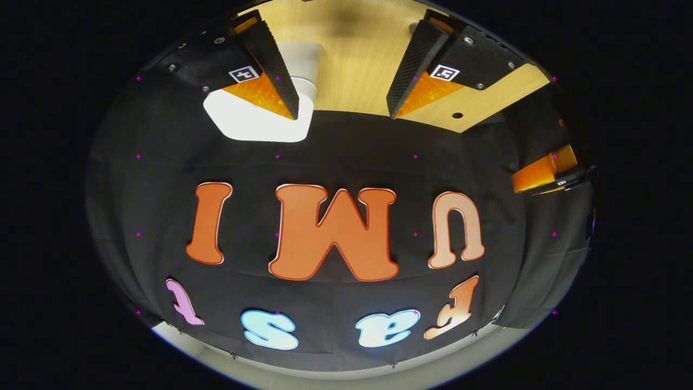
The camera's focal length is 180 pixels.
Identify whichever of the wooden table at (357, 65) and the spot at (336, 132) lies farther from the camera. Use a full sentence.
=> Comparing the wooden table at (357, 65) with the spot at (336, 132), the object at greater depth is the spot at (336, 132).
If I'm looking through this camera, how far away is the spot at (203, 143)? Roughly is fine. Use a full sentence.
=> The z-distance from the camera to the spot at (203, 143) is 17 inches.
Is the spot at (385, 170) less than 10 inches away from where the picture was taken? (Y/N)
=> N
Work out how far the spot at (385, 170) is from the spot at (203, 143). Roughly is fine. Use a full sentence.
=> Measured in 3D, the distance from the spot at (385, 170) to the spot at (203, 143) is 24 inches.
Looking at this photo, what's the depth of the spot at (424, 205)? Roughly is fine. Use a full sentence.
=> The z-distance from the camera to the spot at (424, 205) is 18 inches.
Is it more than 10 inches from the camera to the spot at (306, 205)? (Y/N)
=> Y
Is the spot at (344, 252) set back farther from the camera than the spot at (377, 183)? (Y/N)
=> N
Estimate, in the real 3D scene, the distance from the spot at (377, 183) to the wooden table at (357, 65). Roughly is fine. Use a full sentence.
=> As the crow flies, the spot at (377, 183) to the wooden table at (357, 65) is 16 inches.
